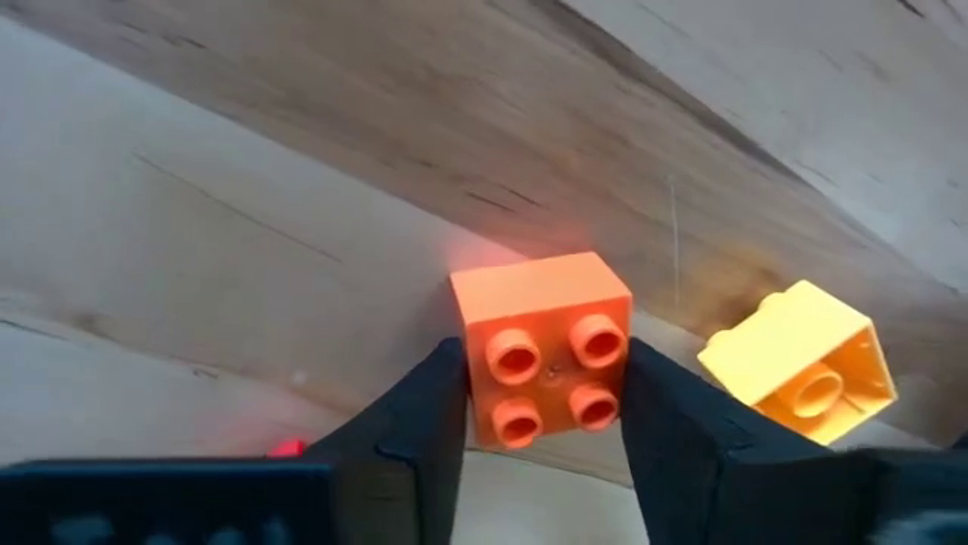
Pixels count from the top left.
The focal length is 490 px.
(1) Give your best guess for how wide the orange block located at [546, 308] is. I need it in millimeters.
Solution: 29
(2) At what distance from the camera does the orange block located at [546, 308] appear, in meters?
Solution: 0.089
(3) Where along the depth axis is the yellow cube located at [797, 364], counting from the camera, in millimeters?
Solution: 104
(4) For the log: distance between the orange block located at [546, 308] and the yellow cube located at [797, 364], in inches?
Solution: 2.3
